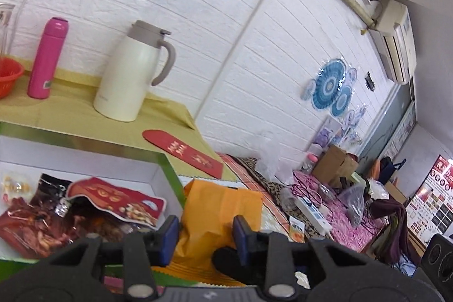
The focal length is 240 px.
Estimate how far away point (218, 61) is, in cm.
77.7
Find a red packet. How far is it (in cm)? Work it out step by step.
Location: (159, 138)
Edges: (145, 130), (221, 172)
Apparent span = √((221 - 145)² + (172 - 130)²) = 87 px
Actual span ≈ 23.1 cm
Depth = focal length · actual span / apparent span = 240 · 23.1 / 87 = 63.7 cm
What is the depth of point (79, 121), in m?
0.481
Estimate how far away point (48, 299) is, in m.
0.046
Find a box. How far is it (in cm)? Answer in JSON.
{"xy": [29, 151], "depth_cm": 27.5}
